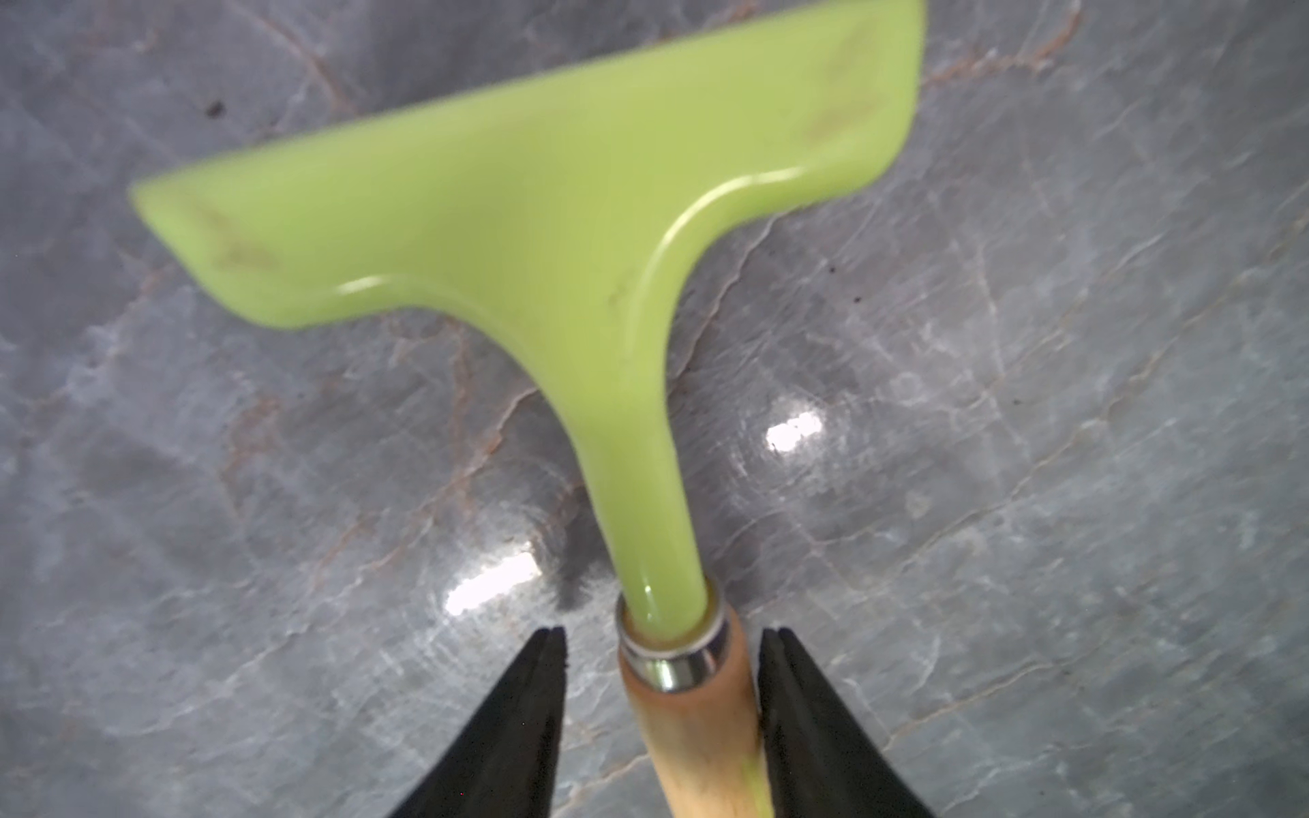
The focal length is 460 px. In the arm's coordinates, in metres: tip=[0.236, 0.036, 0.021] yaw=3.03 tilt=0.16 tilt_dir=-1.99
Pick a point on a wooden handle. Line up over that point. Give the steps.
Wooden handle: pixel (698, 737)
Going straight down, the gripper lands at: (661, 659)
Error right in the picture ≈ 0.006 m
Error up in the picture ≈ 0.004 m
Picture right, in the arm's axes = (cos(yaw), sin(yaw)) = (cos(3.03), sin(3.03)) = (-0.994, 0.111)
Picture up, in the arm's axes = (-sin(yaw), cos(yaw)) = (-0.111, -0.994)
Move = error right × picture right + error up × picture up = 0.006 × (-0.994, 0.111) + 0.004 × (-0.111, -0.994) = (-0.006, -0.003) m
Goal = tip + move = (0.236, 0.036) + (-0.006, -0.003) = (0.230, 0.033) m
Length of the move = √((-0.006)² + (-0.003)²) = 0.007 m
Lined up already (within 0.02 m)? 0.007 < 0.02, so yes
